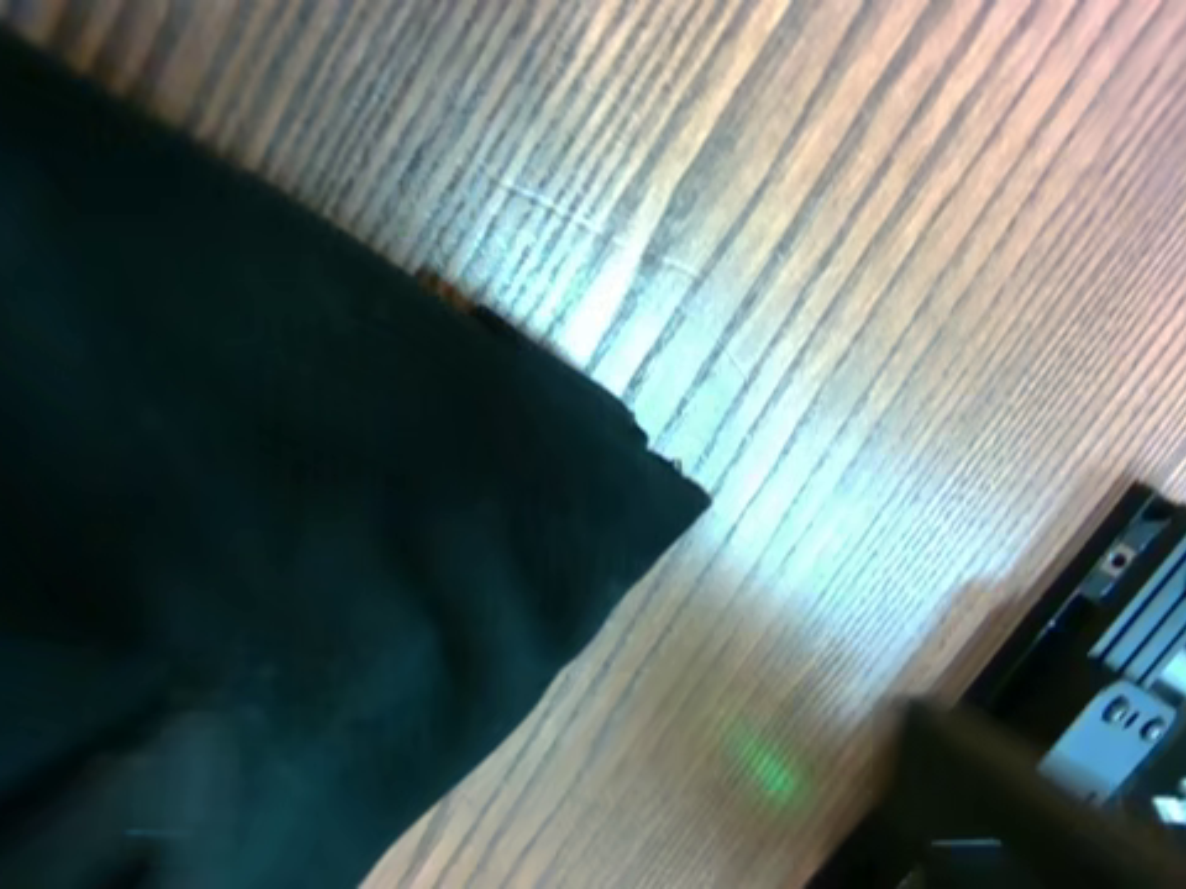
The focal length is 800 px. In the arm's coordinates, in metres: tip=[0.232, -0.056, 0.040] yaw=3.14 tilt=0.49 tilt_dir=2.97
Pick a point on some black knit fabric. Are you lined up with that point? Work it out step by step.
Black knit fabric: at (186, 485)
Going straight down, the gripper lands at: (429, 553)
Gap right in the image ≈ -0.031 m
Gap up in the image ≈ 0.020 m
Image right, in the arm's axes = (cos(yaw), sin(yaw)) = (cos(3.14), sin(3.14)) = (-1.000, 0.002)
Image up, in the arm's axes = (-sin(yaw), cos(yaw)) = (-0.002, -1.000)
Move = gap right · image right + gap up · image up = -0.031 · (-1.000, 0.002) + 0.020 · (-0.002, -1.000) = (0.031, -0.020) m
Target = tip + move = (0.232, -0.056) + (0.031, -0.020) = (0.263, -0.076) m
Distance to move = √(0.031² + (-0.020)²) = 0.037 m
Lined up (within 0.02 m)? 0.037 ≥ 0.02, so no
